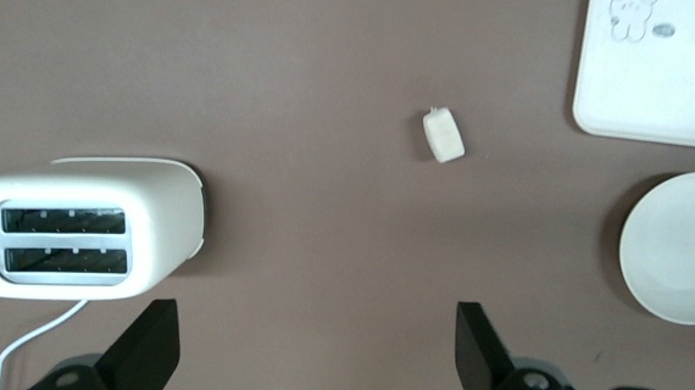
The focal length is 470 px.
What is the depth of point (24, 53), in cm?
61.7
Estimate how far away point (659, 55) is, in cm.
59.3
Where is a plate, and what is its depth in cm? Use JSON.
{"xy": [677, 234], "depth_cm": 61.5}
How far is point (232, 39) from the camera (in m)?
0.610
